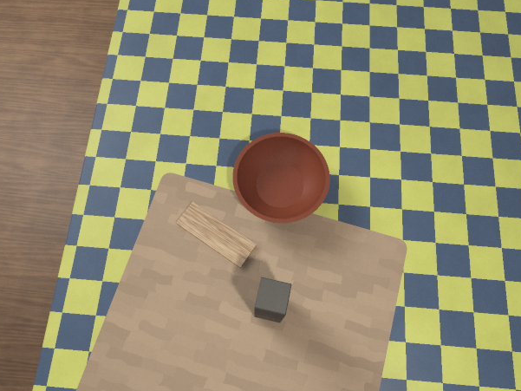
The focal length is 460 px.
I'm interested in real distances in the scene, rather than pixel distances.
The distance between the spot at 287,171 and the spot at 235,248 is 10 cm.
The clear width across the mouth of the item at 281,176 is 9 cm.
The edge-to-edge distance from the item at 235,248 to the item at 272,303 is 3 cm.
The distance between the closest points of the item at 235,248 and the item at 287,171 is 3 cm.
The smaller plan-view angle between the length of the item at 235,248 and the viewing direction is 57°.
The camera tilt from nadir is 19°.
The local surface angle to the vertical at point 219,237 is 90°.
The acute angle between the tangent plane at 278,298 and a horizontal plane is 0°.
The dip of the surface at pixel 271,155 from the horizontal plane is 44°.
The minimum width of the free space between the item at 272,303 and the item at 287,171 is 7 cm.
